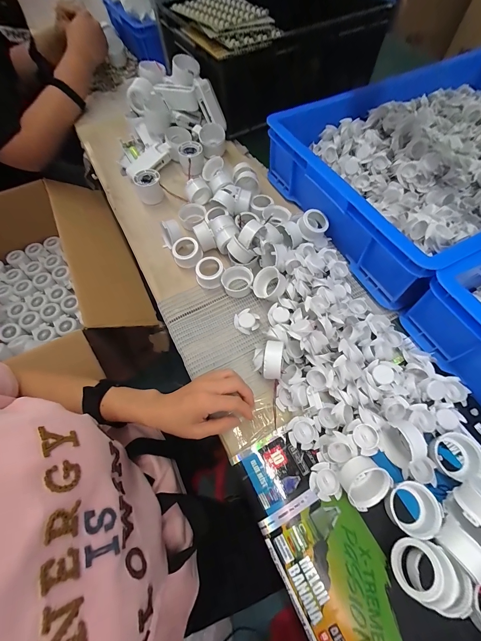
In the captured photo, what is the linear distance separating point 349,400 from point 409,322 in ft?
0.541

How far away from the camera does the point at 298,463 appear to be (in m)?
0.347

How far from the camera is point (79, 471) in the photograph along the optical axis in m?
0.209

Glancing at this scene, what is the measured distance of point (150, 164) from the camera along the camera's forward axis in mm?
590

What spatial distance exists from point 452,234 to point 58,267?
100.2cm

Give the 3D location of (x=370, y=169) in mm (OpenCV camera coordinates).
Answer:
(251, -292, 524)

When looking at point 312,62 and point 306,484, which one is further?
point 312,62

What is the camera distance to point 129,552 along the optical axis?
22.0 cm

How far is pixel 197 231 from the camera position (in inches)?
19.43

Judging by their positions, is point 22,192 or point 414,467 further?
point 22,192

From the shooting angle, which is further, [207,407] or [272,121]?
[272,121]

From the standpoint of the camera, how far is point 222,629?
0.770 metres

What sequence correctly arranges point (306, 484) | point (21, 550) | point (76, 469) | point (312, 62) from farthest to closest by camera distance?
point (312, 62)
point (306, 484)
point (76, 469)
point (21, 550)

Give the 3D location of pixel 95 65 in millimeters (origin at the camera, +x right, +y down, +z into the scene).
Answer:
(-416, -734, 778)

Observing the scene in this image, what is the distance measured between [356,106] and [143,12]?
611 mm

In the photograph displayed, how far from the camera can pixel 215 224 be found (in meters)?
0.482

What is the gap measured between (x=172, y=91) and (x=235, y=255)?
44.1 centimetres

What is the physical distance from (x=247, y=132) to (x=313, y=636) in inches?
35.32

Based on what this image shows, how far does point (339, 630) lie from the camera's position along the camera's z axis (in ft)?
0.904

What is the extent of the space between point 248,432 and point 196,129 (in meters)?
0.654

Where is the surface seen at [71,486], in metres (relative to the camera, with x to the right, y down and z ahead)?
(-0.125, 0.123, 0.200)

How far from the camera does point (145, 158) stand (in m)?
0.604

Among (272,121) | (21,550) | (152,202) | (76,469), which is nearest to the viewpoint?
(21,550)
